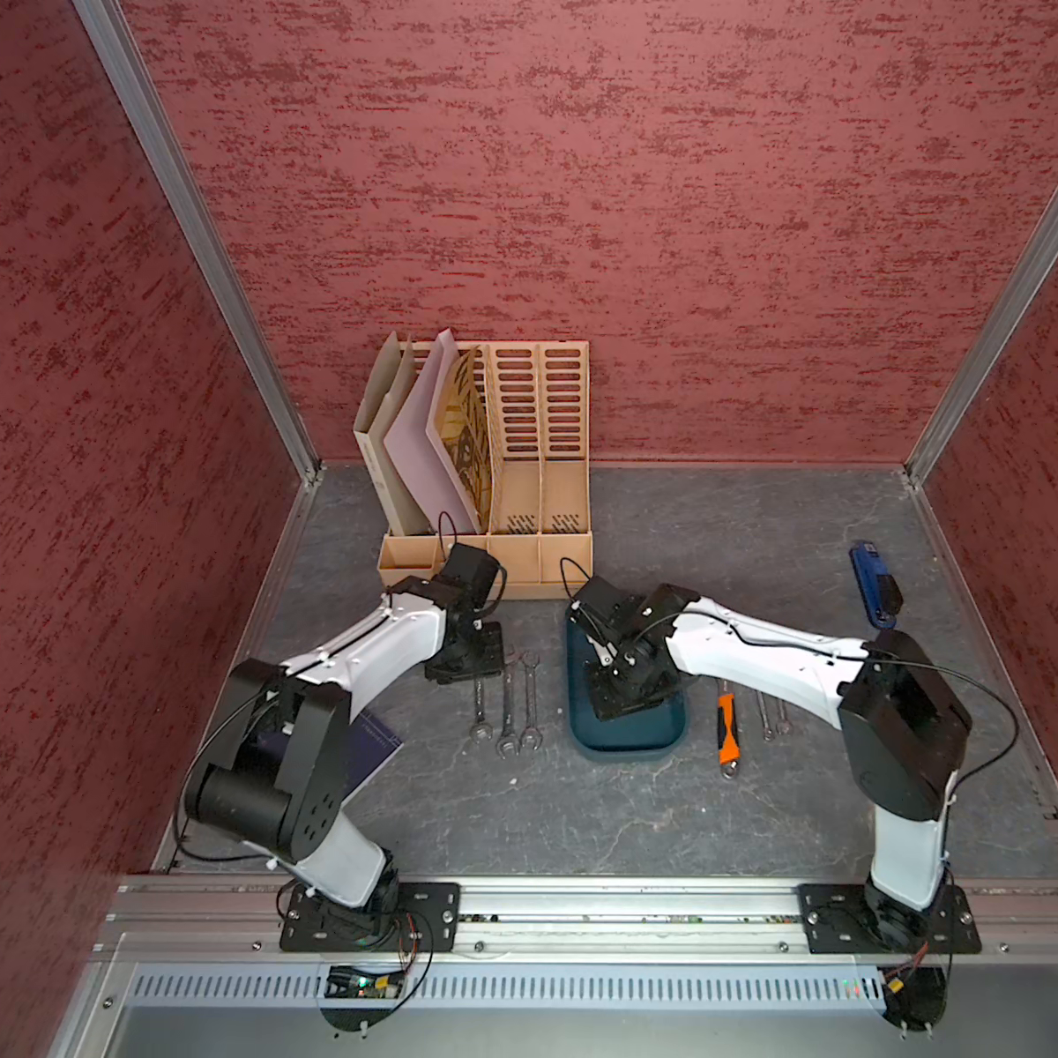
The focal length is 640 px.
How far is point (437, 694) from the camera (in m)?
0.94
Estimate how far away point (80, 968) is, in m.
0.72
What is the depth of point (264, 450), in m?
1.11
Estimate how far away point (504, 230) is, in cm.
90.9
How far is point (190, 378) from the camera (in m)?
0.90
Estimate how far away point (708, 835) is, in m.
0.82
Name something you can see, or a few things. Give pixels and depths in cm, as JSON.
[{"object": "silver open end wrench", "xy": [532, 734], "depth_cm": 89.7}, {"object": "beige file folder", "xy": [401, 512], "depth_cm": 96.6}, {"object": "aluminium front rail frame", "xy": [525, 945], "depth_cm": 74.6}]
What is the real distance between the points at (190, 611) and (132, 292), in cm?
42.8
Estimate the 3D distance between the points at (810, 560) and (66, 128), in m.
1.14
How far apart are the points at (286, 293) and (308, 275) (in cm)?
5.3
